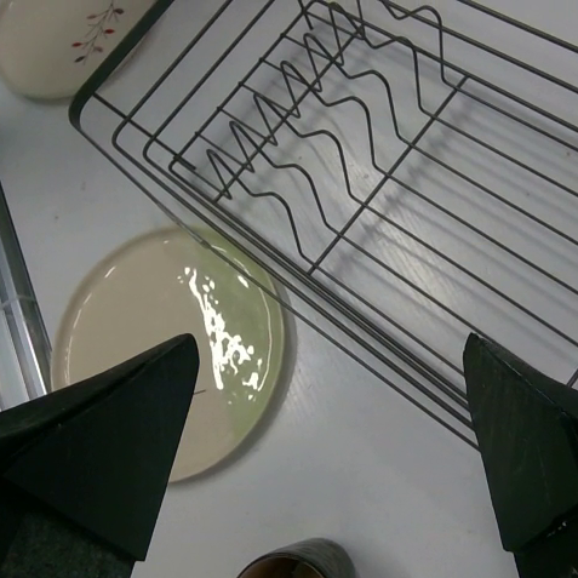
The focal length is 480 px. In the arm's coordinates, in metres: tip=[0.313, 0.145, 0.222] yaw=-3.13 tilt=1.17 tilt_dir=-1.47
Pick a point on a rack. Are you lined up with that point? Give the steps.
Rack: at (436, 182)
Going straight down, the gripper lands at: (401, 391)
Gap right in the picture ≈ 0.034 m
Gap up in the picture ≈ 0.166 m
Picture right, in the arm's axes = (cos(yaw), sin(yaw)) = (cos(-3.13), sin(-3.13)) = (-1.000, -0.012)
Picture up, in the arm's axes = (-sin(yaw), cos(yaw)) = (0.012, -1.000)
Move = gap right × picture right + gap up × picture up = 0.034 × (-1.000, -0.012) + 0.166 × (0.012, -1.000) = (-0.032, -0.166) m
Goal = tip + move = (0.313, 0.145) + (-0.032, -0.166) = (0.281, -0.021) m
Distance to move = √((-0.032)² + (-0.166)²) = 0.169 m
Lined up (within 0.02 m)? 0.169 ≥ 0.02, so no
